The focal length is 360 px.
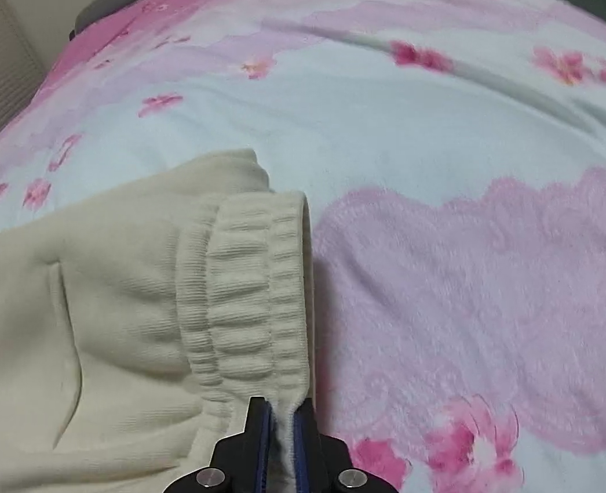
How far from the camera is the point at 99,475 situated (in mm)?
104

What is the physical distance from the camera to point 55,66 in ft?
3.861

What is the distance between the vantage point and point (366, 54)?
30.5cm

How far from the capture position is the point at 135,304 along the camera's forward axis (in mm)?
131

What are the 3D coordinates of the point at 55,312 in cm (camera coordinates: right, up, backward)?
(-12.3, -2.8, -14.6)

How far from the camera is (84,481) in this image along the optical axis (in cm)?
10.3

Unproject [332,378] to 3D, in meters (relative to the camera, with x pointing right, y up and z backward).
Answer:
(0.012, -0.051, -0.134)

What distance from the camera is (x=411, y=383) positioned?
12.7 cm

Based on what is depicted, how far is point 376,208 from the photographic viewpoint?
0.596 ft

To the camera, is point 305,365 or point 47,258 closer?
point 305,365

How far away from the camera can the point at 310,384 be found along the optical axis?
0.379 ft

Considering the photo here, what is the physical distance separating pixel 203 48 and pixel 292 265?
44.5 cm

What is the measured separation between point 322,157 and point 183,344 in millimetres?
139

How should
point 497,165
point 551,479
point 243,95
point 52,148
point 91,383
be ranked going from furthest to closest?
point 52,148, point 243,95, point 497,165, point 91,383, point 551,479

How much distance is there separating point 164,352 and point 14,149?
709 millimetres

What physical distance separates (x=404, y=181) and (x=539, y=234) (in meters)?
0.078

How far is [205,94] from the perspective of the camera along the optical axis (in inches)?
12.48

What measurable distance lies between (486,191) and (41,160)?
511 mm

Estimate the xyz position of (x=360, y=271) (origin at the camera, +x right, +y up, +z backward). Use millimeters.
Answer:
(26, -11, -162)

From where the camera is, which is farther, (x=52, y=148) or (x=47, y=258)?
(x=52, y=148)

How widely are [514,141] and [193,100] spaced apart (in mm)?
272

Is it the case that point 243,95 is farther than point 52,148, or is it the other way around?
point 52,148

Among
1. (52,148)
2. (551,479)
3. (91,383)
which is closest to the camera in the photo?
(551,479)
